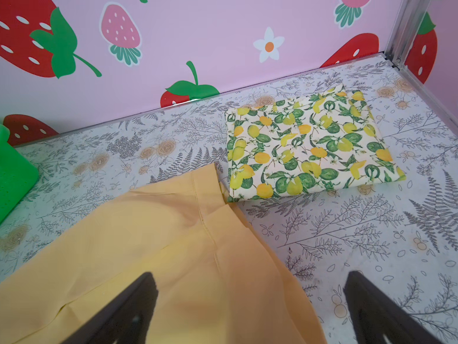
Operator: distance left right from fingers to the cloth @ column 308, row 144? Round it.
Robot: right by 9 centimetres
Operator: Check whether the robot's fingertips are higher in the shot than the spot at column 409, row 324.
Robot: yes
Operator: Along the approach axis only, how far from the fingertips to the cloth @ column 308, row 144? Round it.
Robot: about 23 centimetres
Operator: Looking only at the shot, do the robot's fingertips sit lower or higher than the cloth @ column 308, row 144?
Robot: lower
